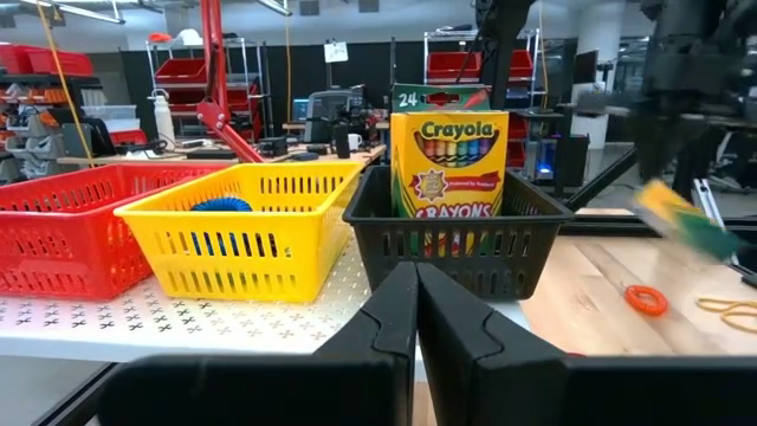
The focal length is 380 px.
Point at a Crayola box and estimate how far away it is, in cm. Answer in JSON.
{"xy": [447, 143], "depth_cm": 24.0}
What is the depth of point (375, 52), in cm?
443.6
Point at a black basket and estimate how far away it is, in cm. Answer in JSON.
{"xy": [498, 266], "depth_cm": 19.9}
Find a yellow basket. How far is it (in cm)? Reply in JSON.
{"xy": [258, 255], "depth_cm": 20.0}
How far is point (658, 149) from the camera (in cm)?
42.2
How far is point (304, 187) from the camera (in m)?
0.334
